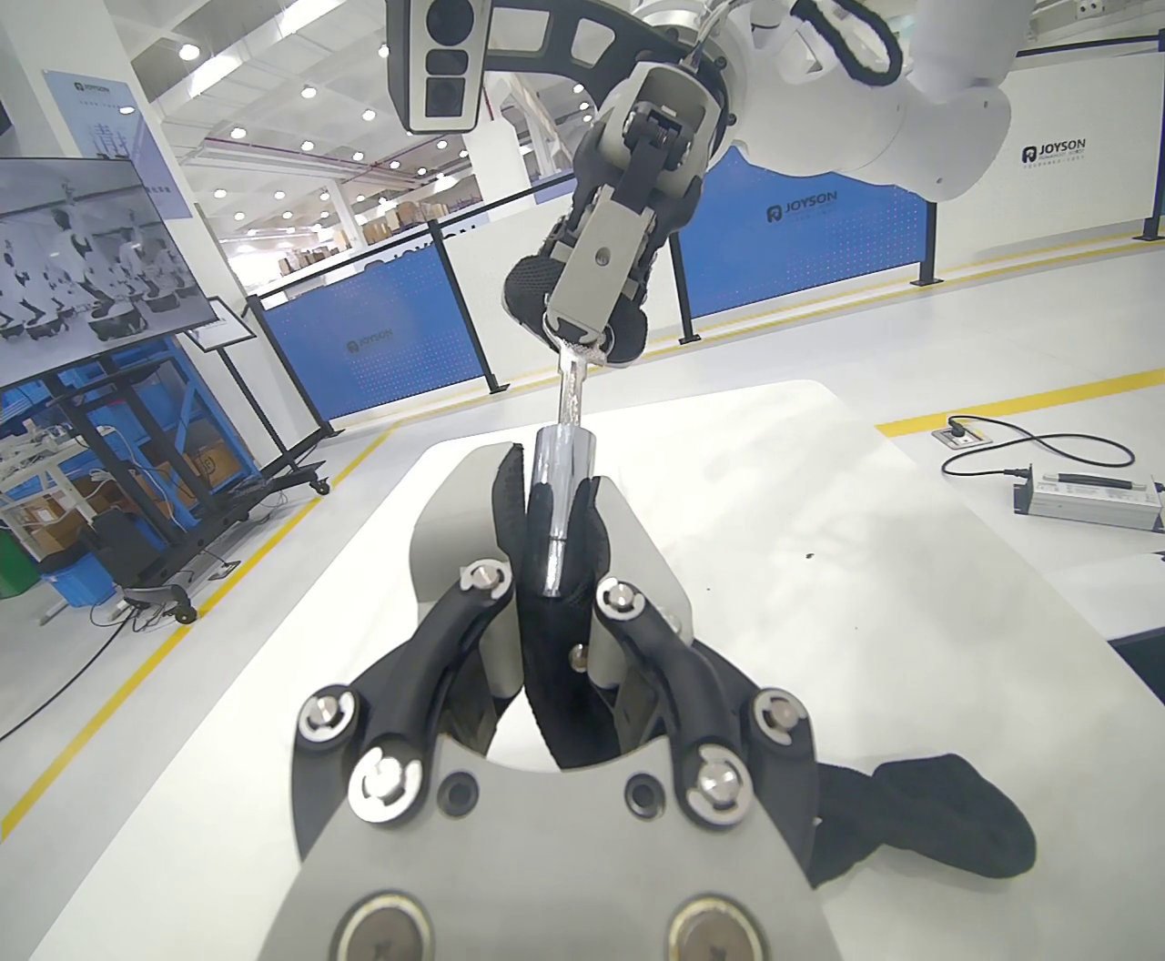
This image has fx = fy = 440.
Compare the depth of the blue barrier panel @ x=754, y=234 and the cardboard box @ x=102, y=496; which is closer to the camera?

the cardboard box

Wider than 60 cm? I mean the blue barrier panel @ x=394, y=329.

yes

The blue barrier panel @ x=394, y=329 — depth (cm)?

311.4 cm

